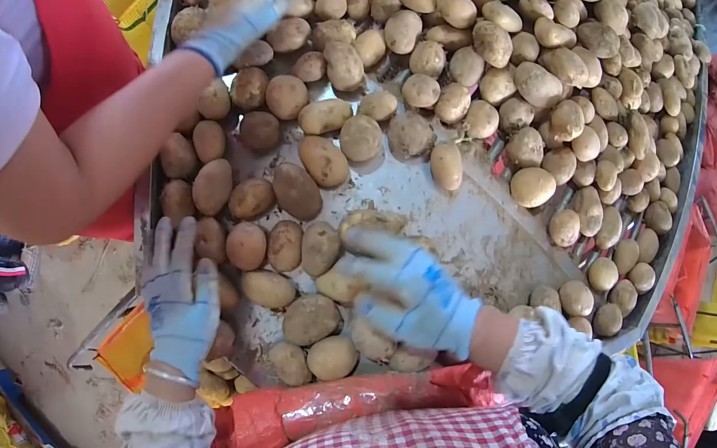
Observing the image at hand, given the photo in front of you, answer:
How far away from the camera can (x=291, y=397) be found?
375mm

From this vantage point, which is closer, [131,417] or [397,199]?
[131,417]

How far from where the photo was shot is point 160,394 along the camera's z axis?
0.912ft

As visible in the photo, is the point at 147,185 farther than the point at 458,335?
Yes

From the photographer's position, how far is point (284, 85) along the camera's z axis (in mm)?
422

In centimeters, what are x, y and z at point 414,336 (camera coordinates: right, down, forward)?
(5.4, 10.3, 31.9)

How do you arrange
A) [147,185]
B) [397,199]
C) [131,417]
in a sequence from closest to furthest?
[131,417] → [147,185] → [397,199]

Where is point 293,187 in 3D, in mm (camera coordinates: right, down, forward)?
(-75, -43, 410)

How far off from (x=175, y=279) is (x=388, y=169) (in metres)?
0.299

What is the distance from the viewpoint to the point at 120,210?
1.469 ft

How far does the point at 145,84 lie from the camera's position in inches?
9.93

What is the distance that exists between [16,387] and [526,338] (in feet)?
5.990

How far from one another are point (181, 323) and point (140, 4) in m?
0.638

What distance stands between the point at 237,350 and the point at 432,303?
27.5 cm

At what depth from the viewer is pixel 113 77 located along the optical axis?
307 mm

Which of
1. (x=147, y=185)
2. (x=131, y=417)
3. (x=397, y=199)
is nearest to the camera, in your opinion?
(x=131, y=417)

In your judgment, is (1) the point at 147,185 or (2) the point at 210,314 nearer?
(2) the point at 210,314

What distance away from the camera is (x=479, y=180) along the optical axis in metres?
0.480

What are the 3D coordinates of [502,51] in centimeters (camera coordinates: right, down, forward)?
(20.0, -22.7, 40.9)

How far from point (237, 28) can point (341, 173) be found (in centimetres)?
21.1

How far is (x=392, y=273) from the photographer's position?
0.319m

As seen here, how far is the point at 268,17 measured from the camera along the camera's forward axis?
324mm

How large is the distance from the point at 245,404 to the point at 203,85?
0.352m
